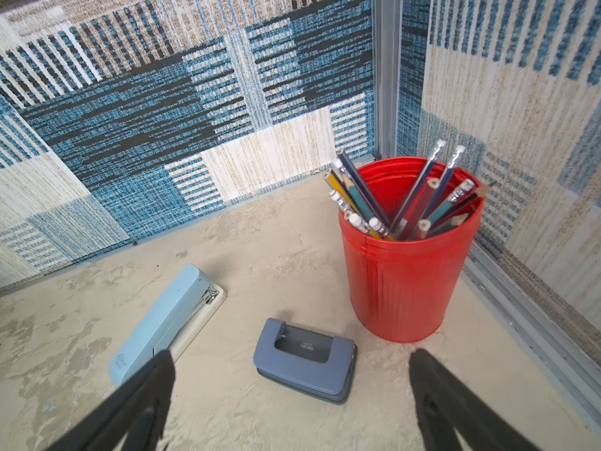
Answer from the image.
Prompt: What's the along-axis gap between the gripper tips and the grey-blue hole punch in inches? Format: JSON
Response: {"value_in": 4.8}

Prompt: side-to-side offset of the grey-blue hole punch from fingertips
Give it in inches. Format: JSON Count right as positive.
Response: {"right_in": 0.5}

